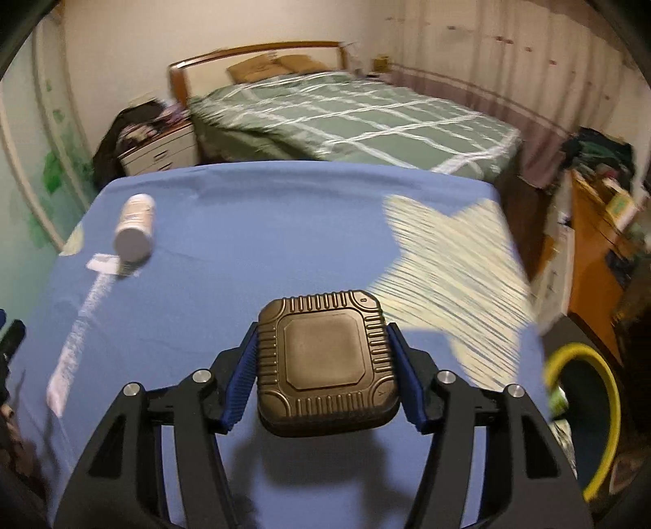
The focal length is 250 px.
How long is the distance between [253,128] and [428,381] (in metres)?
1.19

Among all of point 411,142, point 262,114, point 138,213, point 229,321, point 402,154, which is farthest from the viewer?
point 262,114

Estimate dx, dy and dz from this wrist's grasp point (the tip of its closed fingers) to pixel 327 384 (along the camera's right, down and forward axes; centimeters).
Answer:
(0.1, 0.7, -4.4)

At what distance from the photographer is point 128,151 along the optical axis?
1233 mm

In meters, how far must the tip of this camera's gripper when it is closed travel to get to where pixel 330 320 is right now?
0.03

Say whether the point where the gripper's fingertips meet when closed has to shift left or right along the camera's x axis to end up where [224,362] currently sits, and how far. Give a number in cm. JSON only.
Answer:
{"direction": "left", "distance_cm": 3.6}

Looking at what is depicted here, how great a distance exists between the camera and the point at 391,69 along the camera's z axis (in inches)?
91.67

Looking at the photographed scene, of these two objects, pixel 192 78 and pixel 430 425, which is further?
pixel 192 78

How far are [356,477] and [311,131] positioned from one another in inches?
40.22

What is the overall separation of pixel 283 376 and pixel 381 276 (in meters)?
0.14

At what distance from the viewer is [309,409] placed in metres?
0.08

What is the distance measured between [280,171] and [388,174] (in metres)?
0.13

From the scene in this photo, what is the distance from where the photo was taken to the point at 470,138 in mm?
940

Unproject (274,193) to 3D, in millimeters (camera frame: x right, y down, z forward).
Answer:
(-55, -84, 276)

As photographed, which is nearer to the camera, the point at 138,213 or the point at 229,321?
the point at 229,321

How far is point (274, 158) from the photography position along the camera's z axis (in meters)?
0.90

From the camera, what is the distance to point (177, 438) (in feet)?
0.14

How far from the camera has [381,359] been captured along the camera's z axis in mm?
90

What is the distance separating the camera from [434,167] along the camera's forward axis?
66.4 centimetres

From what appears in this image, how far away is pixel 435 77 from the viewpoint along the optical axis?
2024mm

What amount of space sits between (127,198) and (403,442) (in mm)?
455

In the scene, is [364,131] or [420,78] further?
[420,78]

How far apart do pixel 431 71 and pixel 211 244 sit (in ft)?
10.33

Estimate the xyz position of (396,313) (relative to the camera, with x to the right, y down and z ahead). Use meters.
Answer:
(0.056, 0.036, 0.184)

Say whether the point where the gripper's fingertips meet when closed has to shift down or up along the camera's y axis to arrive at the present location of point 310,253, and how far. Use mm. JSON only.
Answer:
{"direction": "up", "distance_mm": 48}

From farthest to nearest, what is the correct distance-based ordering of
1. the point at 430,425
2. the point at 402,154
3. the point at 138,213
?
the point at 402,154 > the point at 138,213 > the point at 430,425

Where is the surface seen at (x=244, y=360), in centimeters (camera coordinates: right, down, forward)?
(-2.8, 3.4, 8.3)
